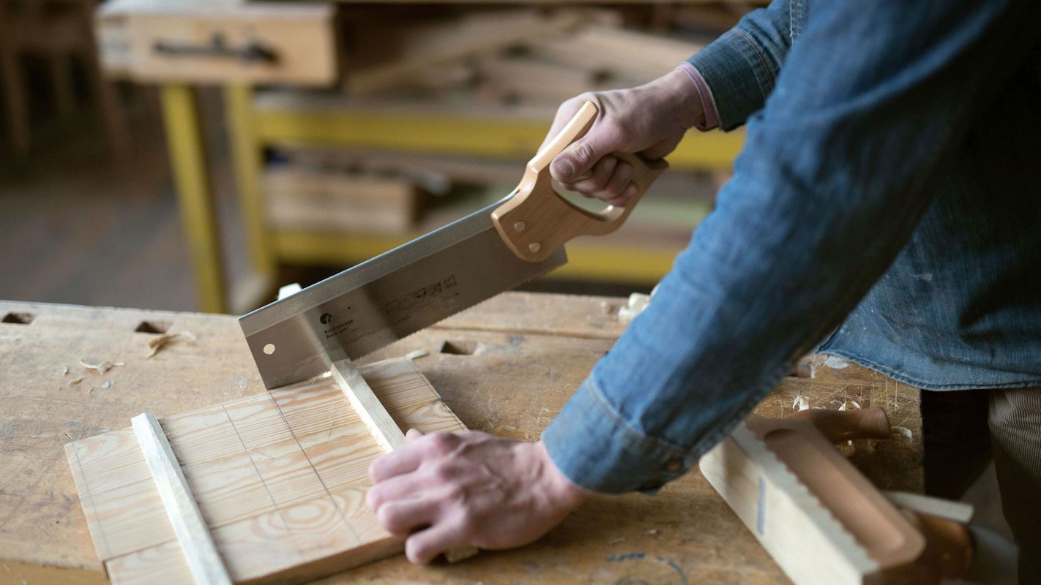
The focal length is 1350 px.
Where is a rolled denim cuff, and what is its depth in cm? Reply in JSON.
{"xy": [609, 448], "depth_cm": 109.7}
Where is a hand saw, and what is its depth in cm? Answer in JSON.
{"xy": [432, 273], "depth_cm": 130.5}
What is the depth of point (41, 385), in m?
1.307
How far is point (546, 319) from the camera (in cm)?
140.9
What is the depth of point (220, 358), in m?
1.340
